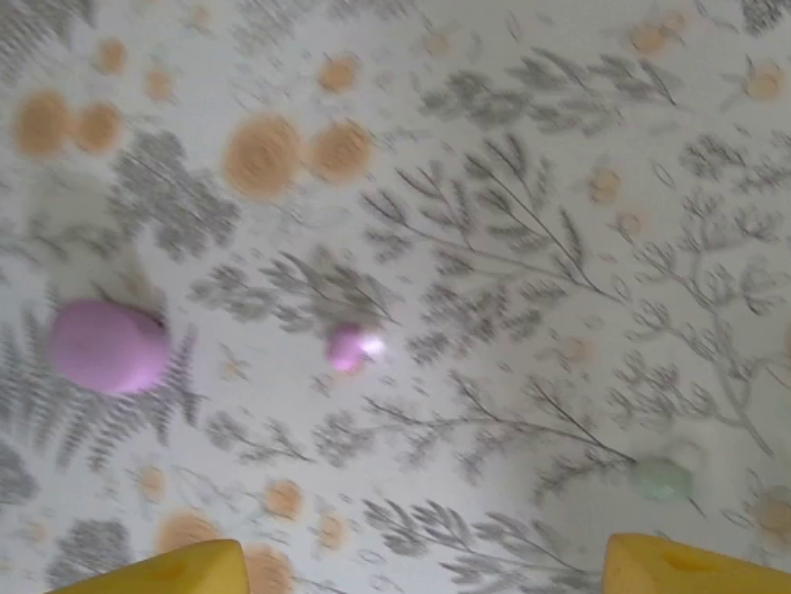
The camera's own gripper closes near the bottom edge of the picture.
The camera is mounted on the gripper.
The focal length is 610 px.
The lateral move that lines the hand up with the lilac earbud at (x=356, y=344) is one inch left.
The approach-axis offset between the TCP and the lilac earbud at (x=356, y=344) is seven inches.
